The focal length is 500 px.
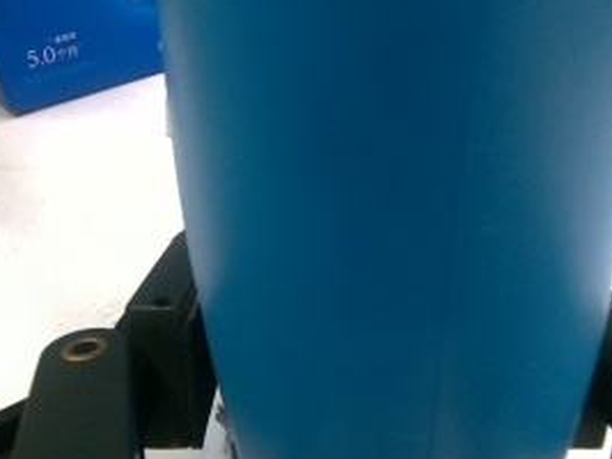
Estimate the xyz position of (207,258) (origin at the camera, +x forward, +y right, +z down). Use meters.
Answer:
(0.062, -0.012, 0.004)

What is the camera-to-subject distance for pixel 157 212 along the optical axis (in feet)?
0.84

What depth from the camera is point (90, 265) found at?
0.23 metres

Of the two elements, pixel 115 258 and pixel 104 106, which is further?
pixel 104 106

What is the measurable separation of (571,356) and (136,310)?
0.06 metres

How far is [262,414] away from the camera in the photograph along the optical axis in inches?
2.63

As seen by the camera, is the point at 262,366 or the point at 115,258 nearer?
the point at 262,366

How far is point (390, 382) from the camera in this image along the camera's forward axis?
56 mm

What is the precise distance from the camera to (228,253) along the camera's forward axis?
5.8 centimetres

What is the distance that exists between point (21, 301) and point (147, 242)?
59 mm

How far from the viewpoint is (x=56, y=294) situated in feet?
0.70

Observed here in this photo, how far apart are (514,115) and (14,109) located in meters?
0.41

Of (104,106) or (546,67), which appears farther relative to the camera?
(104,106)

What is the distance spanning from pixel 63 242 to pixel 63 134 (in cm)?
13.0

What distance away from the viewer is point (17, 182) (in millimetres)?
294

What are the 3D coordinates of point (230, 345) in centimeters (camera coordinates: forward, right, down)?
(6.5, -1.0, 1.5)

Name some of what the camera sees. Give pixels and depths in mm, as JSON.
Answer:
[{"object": "blue bottle", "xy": [418, 184], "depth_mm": 45}]

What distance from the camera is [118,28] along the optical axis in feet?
1.28
